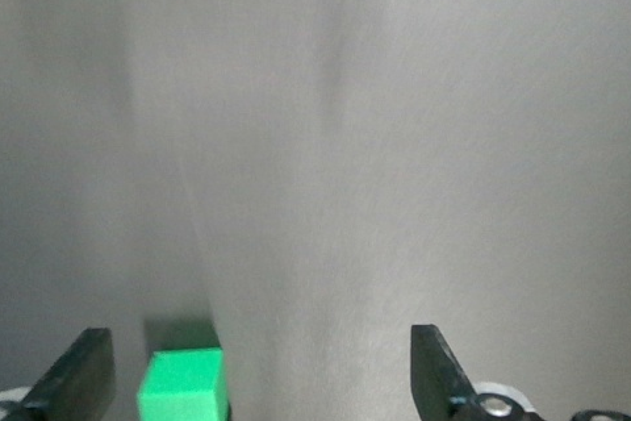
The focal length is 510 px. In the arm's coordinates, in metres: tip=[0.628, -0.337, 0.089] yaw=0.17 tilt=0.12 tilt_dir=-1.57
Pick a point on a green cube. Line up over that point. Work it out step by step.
Green cube: at (182, 397)
Spot straight below the gripper: (279, 249)
Error right in the picture ≈ -0.043 m
Error up in the picture ≈ -0.056 m
Picture right, in the arm's axes = (cos(yaw), sin(yaw)) = (cos(0.17), sin(0.17)) = (0.986, 0.169)
Picture up, in the arm's axes = (-sin(yaw), cos(yaw)) = (-0.169, 0.986)
Move = error right · picture right + error up · picture up = -0.043 · (0.986, 0.169) + (-0.056) · (-0.169, 0.986) = (-0.033, -0.062) m
Target = tip + move = (0.628, -0.337) + (-0.033, -0.062) = (0.595, -0.399) m
Distance to move = √((-0.033)² + (-0.062)²) = 0.070 m
Lined up before the move (within 0.02 m)? 0.070 ≥ 0.02, so no
